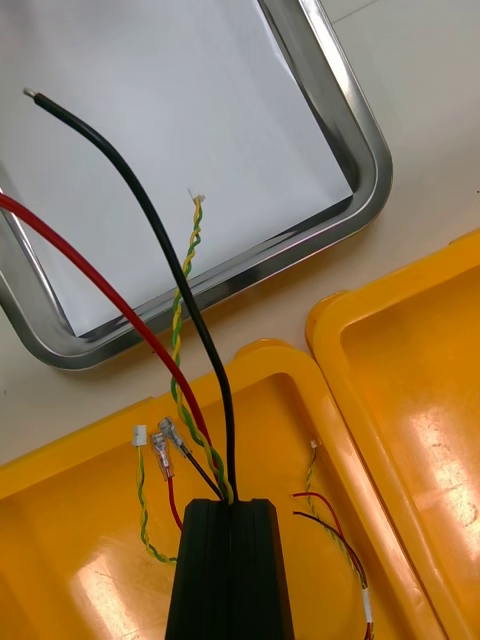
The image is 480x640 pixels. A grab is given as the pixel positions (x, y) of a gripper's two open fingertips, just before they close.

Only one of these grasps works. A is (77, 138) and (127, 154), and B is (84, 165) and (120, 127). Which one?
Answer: B

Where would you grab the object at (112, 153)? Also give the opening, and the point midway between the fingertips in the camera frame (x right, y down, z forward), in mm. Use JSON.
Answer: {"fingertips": [[107, 191], [148, 149]], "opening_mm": 29, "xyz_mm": [-51, -74, 194]}

